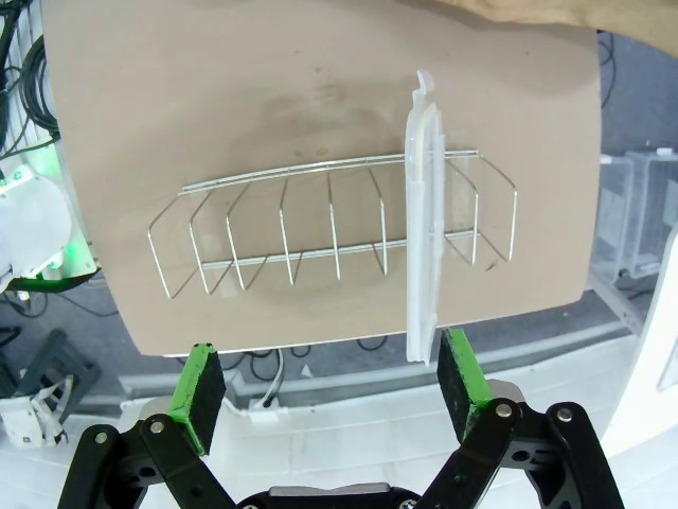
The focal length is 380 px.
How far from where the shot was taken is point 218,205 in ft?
1.238

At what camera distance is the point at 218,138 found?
13.71 inches

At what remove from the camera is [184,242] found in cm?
39.4

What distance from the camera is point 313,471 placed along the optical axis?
1.316 m

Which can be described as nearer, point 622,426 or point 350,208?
point 350,208

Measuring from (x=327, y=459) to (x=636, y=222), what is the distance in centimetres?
155.6

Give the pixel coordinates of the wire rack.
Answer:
[319, 227]

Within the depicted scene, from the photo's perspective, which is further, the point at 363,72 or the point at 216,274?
the point at 216,274

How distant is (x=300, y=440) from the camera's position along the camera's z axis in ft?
4.786

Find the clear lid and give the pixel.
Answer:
[424,212]

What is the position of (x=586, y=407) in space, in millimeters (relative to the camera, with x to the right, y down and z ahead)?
(1019, 598, 1283)

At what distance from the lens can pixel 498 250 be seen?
40.8 centimetres

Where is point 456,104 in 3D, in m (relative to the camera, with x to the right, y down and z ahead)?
(0.112, -0.151, 0.338)

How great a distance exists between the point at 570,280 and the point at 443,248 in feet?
0.635

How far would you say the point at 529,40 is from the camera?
30.6 cm

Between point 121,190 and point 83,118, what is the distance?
0.306 feet

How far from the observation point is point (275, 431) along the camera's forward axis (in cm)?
151.5

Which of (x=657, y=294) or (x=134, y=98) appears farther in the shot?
(x=657, y=294)

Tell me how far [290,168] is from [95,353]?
172.9 centimetres
